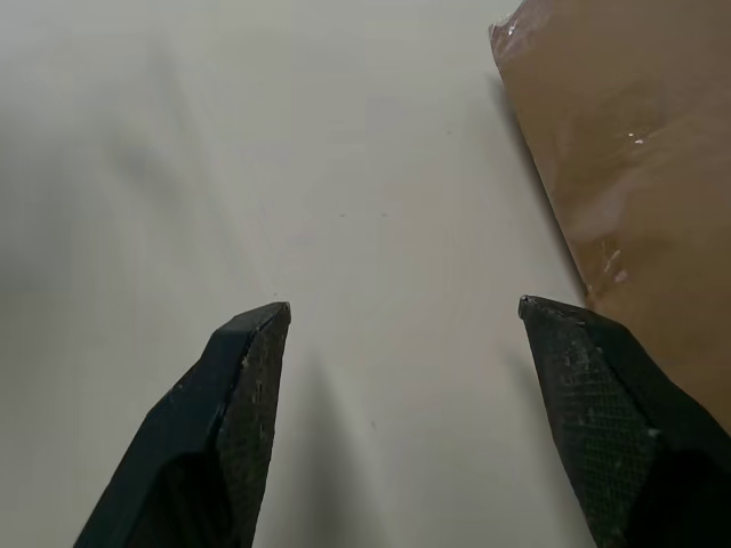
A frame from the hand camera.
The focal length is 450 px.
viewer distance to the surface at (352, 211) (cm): 17.4
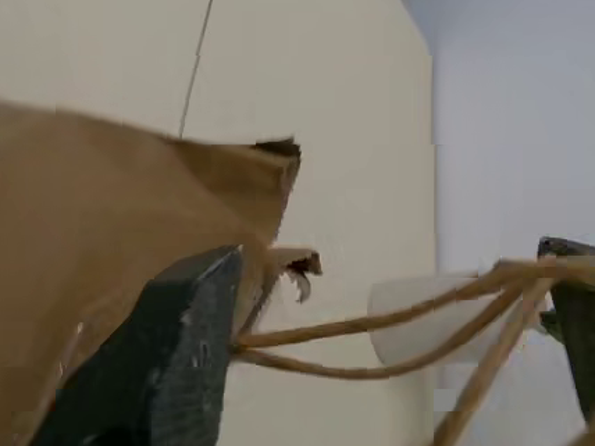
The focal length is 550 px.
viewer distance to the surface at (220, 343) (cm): 8.7
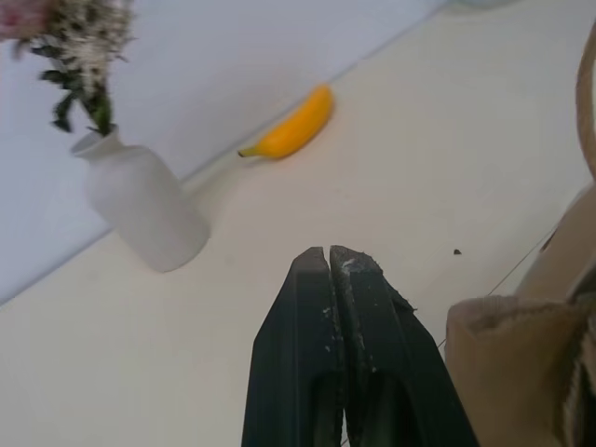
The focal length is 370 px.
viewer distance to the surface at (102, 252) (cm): 47.7
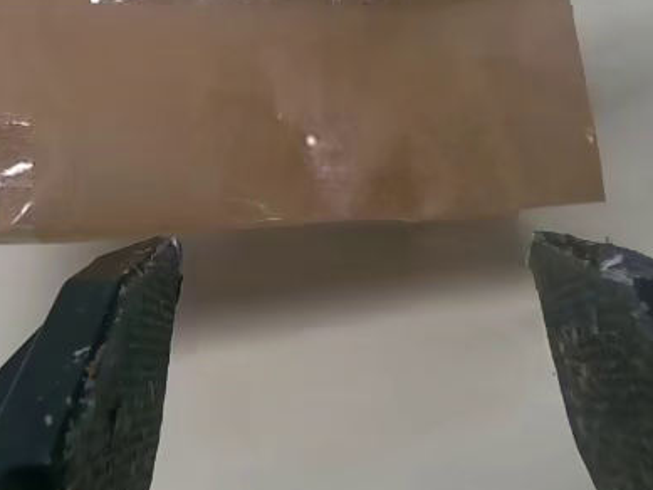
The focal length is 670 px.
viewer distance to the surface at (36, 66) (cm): 19.1
